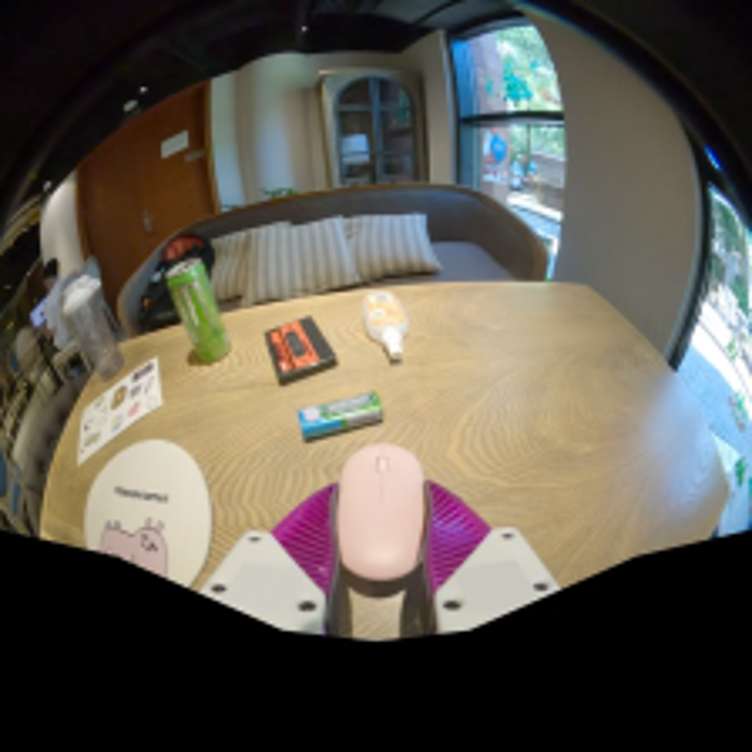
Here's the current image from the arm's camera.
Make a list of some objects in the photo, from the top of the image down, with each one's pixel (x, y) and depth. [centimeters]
gray sofa: [475, 240], 122.3 cm
striped pillow: [381, 246], 104.7 cm
striped pillow: [233, 250], 114.2 cm
striped pillow: [303, 260], 102.8 cm
green can: [189, 287], 31.0 cm
clear plastic bottle: [387, 323], 38.8 cm
black red cassette tape: [300, 347], 37.3 cm
green blue battery pack: [320, 421], 27.4 cm

